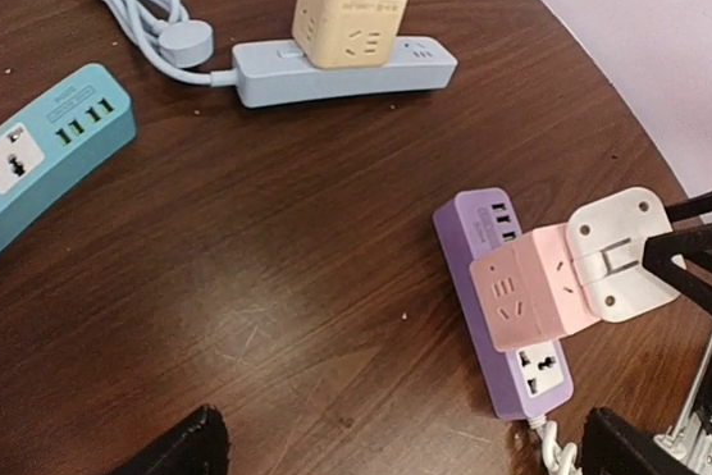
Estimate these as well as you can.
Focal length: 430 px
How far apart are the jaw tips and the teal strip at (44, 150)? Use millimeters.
232

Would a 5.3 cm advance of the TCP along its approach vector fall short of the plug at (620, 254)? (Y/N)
Y

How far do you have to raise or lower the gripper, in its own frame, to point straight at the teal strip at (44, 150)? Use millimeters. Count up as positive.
+44

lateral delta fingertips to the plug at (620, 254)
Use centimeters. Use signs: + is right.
+11.1

